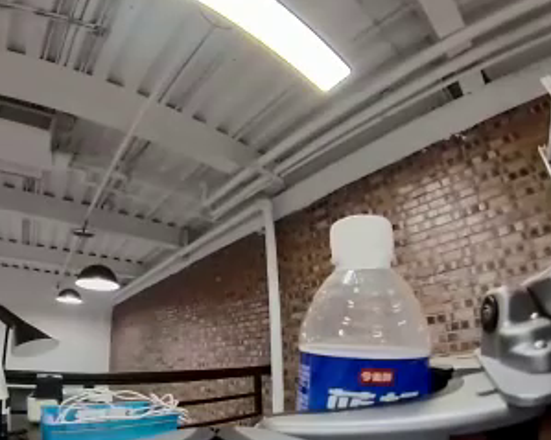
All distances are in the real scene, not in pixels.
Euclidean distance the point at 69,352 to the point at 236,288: 3.53 meters.
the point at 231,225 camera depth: 2.91 meters.
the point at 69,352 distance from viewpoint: 3.52 meters.
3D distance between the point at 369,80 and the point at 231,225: 1.79 meters.
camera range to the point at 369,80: 1.98 meters.
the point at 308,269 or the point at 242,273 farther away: The point at 242,273.
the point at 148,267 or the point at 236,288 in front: The point at 236,288.
